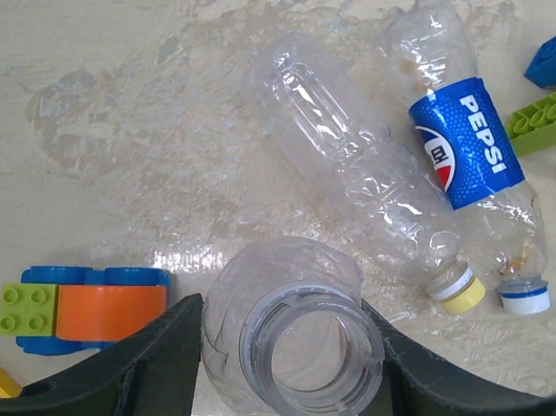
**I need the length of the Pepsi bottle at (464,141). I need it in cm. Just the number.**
22.2

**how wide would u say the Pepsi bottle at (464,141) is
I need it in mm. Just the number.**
51

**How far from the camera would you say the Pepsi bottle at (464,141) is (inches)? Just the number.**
10.2

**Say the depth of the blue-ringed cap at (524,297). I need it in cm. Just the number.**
27.7

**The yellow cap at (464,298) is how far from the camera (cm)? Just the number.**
25.7

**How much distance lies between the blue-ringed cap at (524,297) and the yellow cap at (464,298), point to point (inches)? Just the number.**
2.1

